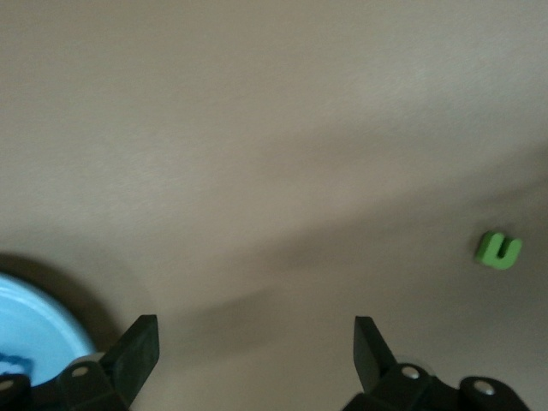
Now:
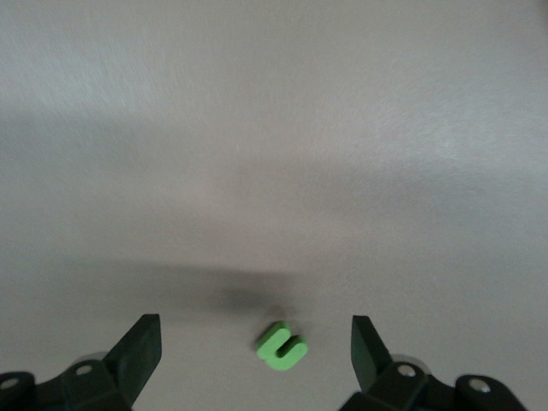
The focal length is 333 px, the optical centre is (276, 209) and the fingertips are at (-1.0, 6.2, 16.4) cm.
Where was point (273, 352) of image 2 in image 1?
[495, 256]
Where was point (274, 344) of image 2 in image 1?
[493, 249]
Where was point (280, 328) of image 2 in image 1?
[492, 234]
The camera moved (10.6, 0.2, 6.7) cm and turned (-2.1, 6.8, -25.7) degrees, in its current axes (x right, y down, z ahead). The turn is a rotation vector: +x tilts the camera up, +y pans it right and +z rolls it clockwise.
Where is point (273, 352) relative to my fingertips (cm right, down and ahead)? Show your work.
Match in image 1: (495, 256)
Lens distortion: small
Corrected for the turn = (495, 256) rotated by (2.1, -6.8, 25.7) degrees = (406, 317)
Parallax in x = 406 − 273 = 133 px
Pixels from centre = 406 − 276 = 130 px
Depth = (focal length × move right − pixels from centre × move ahead) / parallax = (333 × 10.6 − 130 × 6.7) / 133 = (3529.8 − 871) / 133 = 2658.8 / 133 = 20.0 cm
Right of the camera = (x − centre x) × depth / focal length = (273 − 276) × 20.0 / 333 = -0.2 cm
Down from the camera = (y − centre y) × depth / focal length = (352 − 209) × 20.0 / 333 = 8.6 cm
From the fingertips = (right, down, depth) − fingertips = (-0.2, 8.6, 20.0) − (-1.0, 6.2, 16.4) = (0.8, 2.4, 3.6) cm
Would the fingertips close on that exact spot? no
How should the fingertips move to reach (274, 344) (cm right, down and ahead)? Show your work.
Match in image 1: (493, 249)
Lens distortion: small
Corrected for the turn = (493, 249) rotated by (2.1, -6.8, 25.7) degrees = (408, 310)
Parallax in x = 408 − 274 = 134 px
Pixels from centre = 408 − 276 = 132 px
Depth = (focal length × move right − pixels from centre × move ahead) / parallax = (333 × 10.6 − 132 × 6.7) / 134 = (3529.8 − 884.4) / 134 = 2645.4 / 134 = 19.7 cm
Right of the camera = (x − centre x) × depth / focal length = (274 − 276) × 19.7 / 333 = -0.1 cm
Down from the camera = (y − centre y) × depth / focal length = (344 − 209) × 19.7 / 333 = 8.0 cm
From the fingertips = (right, down, depth) − fingertips = (-0.1, 8.0, 19.7) − (-1.0, 6.2, 16.4) = (0.9, 1.8, 3.3) cm
Would the fingertips close on that exact spot? no
